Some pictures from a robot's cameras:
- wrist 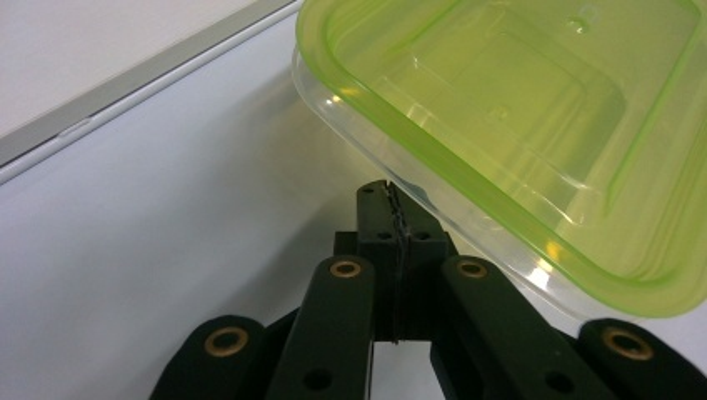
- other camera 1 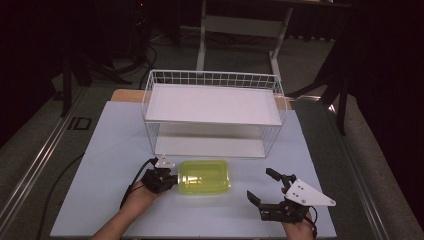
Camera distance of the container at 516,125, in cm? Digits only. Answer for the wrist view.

13.7

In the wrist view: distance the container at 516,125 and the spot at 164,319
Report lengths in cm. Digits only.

13.6

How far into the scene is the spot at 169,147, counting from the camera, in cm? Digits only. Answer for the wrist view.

12.0

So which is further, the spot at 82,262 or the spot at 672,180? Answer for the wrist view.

spot at 672,180

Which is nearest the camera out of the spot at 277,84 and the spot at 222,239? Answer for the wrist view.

spot at 222,239

